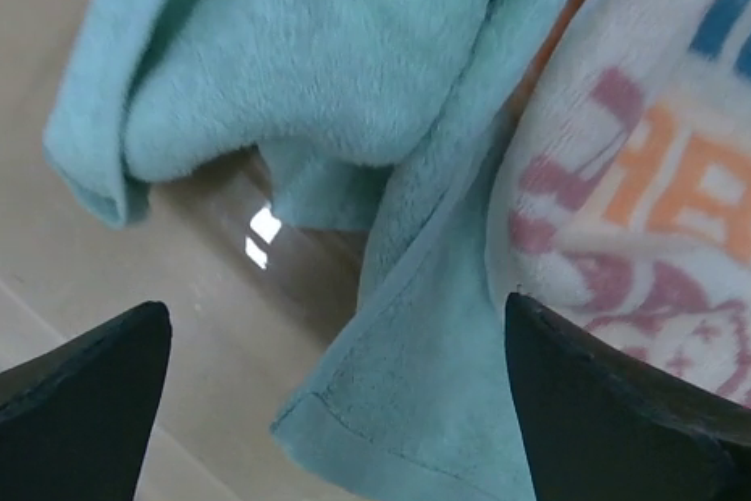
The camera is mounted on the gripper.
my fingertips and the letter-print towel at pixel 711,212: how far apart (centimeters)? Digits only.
12.7
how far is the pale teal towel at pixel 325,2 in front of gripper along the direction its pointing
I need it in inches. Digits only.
1.3
